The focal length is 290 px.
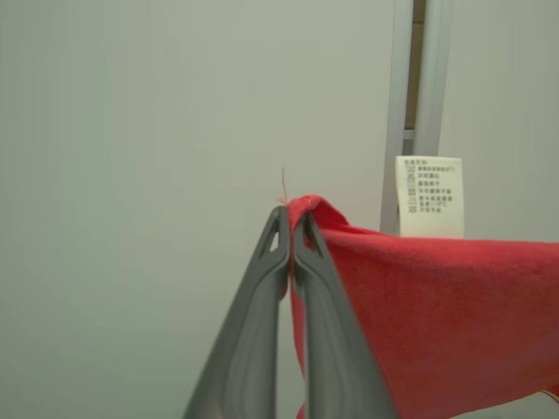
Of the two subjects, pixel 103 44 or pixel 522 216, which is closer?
pixel 103 44

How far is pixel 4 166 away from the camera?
454 mm

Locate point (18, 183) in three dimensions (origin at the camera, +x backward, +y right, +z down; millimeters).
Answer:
(-461, -434, -43)

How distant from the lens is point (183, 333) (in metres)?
0.532

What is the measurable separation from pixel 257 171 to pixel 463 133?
0.338m

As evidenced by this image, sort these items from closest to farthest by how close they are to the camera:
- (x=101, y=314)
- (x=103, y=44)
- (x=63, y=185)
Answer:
(x=103, y=44) → (x=63, y=185) → (x=101, y=314)

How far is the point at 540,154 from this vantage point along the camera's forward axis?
1.494ft

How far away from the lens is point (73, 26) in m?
0.413

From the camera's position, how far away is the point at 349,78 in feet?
1.432

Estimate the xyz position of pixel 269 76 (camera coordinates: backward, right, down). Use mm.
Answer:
(-435, -16, -207)

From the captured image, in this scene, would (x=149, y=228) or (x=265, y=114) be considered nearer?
(x=265, y=114)

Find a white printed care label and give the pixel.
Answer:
(428, 196)

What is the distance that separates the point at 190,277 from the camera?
0.507 metres

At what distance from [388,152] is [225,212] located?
0.942 ft

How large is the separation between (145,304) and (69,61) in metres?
0.418

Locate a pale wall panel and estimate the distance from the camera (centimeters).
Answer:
(84, 145), 45.1 centimeters

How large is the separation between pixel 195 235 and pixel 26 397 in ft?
1.655

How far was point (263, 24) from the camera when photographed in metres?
0.419

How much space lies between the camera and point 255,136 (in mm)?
454
